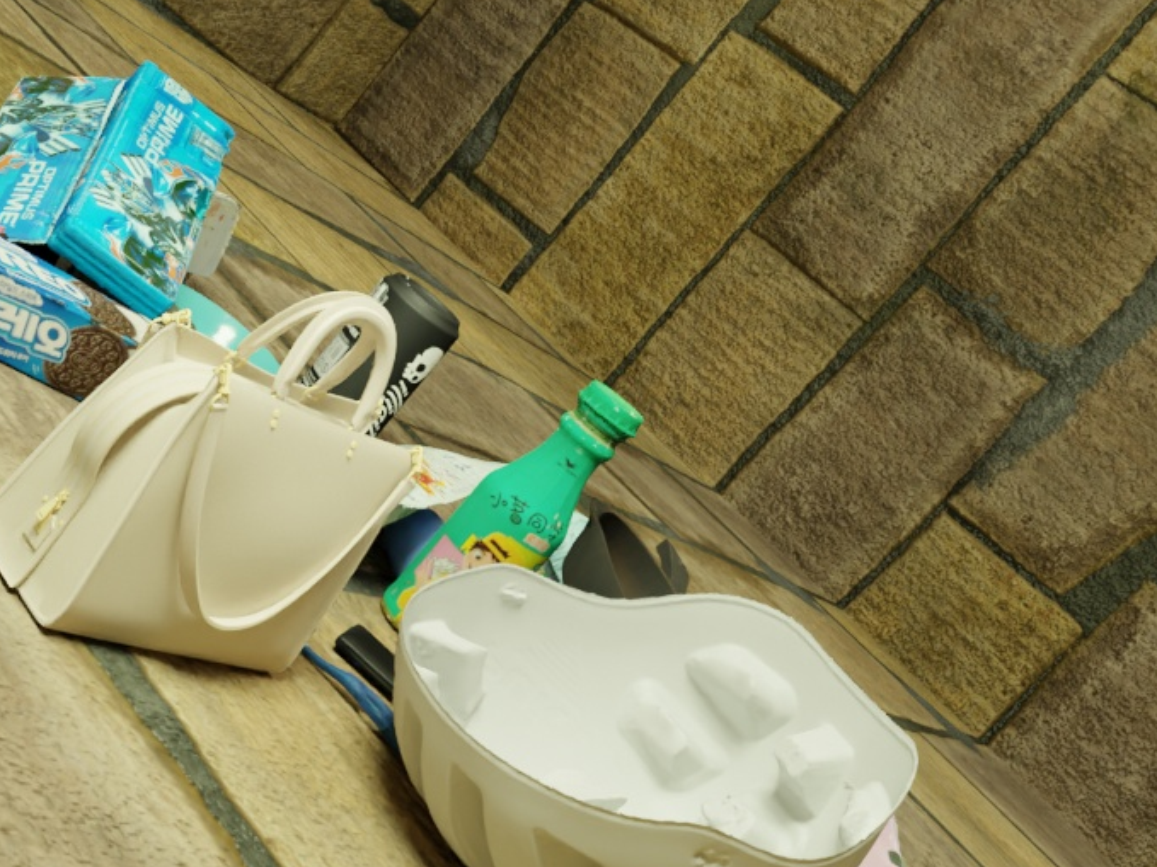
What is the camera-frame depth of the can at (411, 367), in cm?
131.0
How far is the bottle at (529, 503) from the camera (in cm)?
103.3
